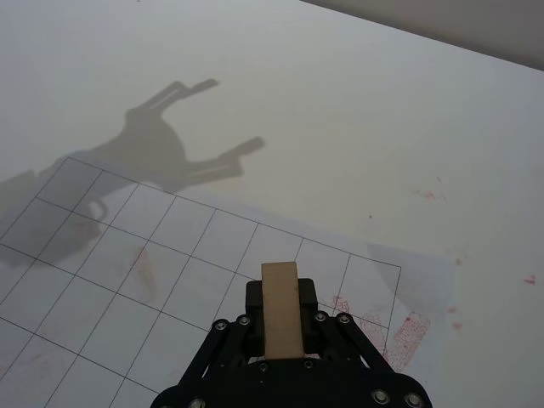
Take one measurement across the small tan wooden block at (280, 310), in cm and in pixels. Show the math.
Real size: about 1.6 cm
Edges: (264, 311), (299, 309)
Size in pixels = sqrt((299 - 264)^2 + (311 - 309)^2) = 35 px
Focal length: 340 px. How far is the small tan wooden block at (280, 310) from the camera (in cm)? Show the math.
Distance from the camera = focal length * real size / size in pixels = 340 * 1.6 / 35 = 15.5 cm
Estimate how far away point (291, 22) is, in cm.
33.5
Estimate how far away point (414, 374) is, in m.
0.187
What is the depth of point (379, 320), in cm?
20.3
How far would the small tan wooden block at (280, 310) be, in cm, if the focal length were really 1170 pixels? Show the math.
Distance from the camera = focal length * real size / size in pixels = 1170 * 1.6 / 35 = 53.5 cm
